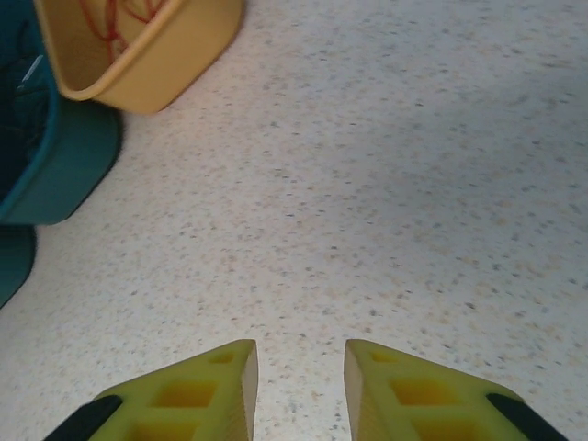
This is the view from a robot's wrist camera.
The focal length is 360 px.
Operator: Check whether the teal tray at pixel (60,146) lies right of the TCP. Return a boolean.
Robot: False
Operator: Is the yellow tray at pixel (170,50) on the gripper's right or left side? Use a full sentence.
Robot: In the photo, the yellow tray at pixel (170,50) is found to the left of the gripper.
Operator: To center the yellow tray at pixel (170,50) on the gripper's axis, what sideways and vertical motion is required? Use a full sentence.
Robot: The in-plane displacement from the gripper axis to the yellow tray at pixel (170,50) amounts to 0.091 metres to the left and 0.071 metres up.
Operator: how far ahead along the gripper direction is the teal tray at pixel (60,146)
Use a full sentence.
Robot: Moving straight along its axis, the tool tip reaches the level of the teal tray at pixel (60,146) after 0.210 metres.
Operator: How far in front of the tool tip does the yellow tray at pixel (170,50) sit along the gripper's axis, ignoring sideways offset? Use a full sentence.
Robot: Measured along the approach axis, the fingertips are short of the yellow tray at pixel (170,50) by 0.214 metres.
